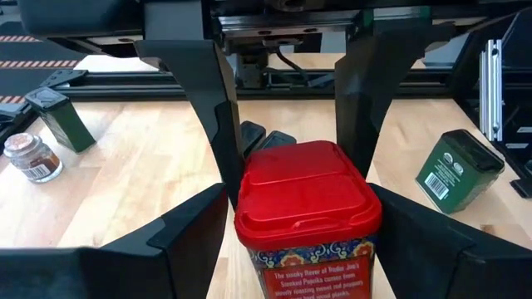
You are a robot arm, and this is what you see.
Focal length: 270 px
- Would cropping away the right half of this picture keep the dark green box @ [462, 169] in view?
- No
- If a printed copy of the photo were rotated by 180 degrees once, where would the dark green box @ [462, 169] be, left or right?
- Left
